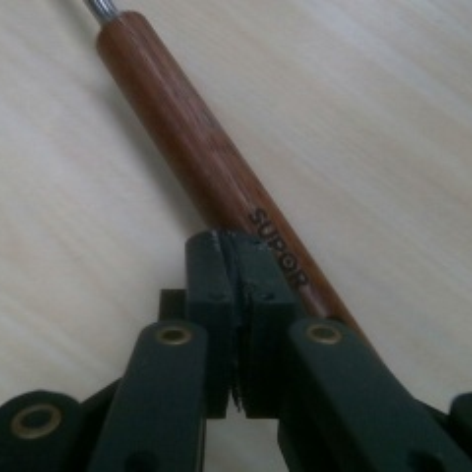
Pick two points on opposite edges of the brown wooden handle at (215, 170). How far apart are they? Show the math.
True size: about 1.6 cm
Edge pixels: (188, 190), (241, 153)
Size in pixels = sqrt((241 - 188)^2 + (190 - 153)^2) = 65 px
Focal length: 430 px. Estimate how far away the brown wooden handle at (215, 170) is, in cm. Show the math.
Distance = focal length * true size / size in pixels = 430 * 1.6 / 65 = 10.6 cm
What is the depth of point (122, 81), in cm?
10.9
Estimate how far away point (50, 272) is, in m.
0.121
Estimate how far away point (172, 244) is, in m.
0.120
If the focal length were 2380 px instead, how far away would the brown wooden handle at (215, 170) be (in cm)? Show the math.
Distance = focal length * true size / size in pixels = 2380 * 1.6 / 65 = 58.6 cm
